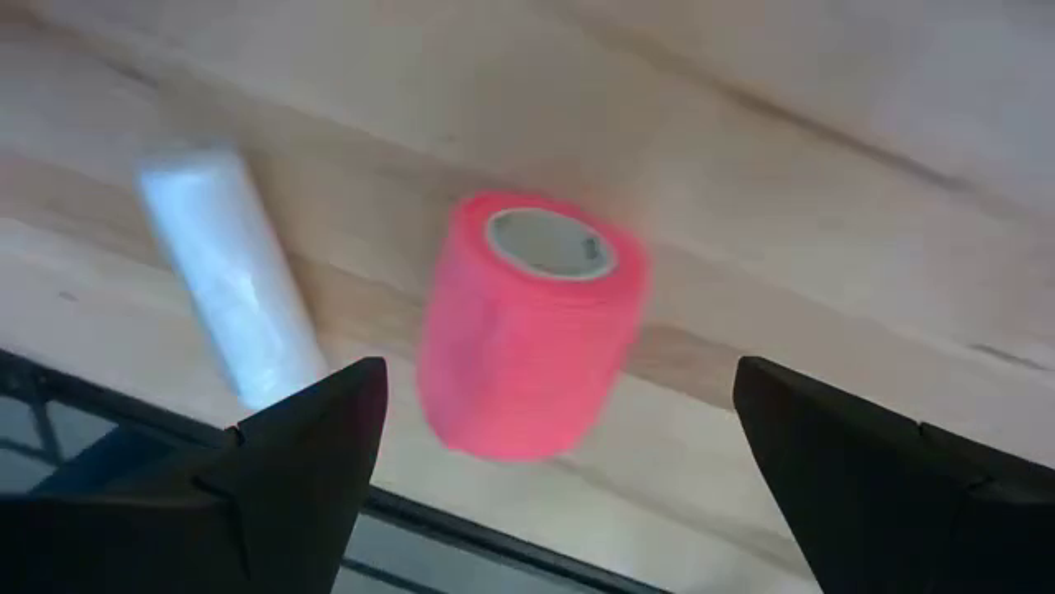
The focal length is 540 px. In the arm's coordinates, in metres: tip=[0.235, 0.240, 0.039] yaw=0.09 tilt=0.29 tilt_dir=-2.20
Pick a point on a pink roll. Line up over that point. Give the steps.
Pink roll: at (528, 322)
Going straight down, the gripper lands at: (582, 369)
Offset right in the picture ≈ -0.012 m
Offset up in the picture ≈ 0.012 m
Picture right, in the arm's axes = (cos(yaw), sin(yaw)) = (cos(0.09), sin(0.09)) = (0.996, 0.090)
Picture up, in the arm's axes = (-sin(yaw), cos(yaw)) = (-0.090, 0.996)
Move = offset right · picture right + offset up · picture up = -0.012 · (0.996, 0.090) + 0.012 · (-0.090, 0.996) = (-0.013, 0.011) m
New position = tip + move = (0.235, 0.240) + (-0.013, 0.011) = (0.222, 0.251) m
Length of the move = √((-0.013)² + 0.011²) = 0.017 m
Lined up already (within 0.02 m)? 0.017 < 0.02, so yes
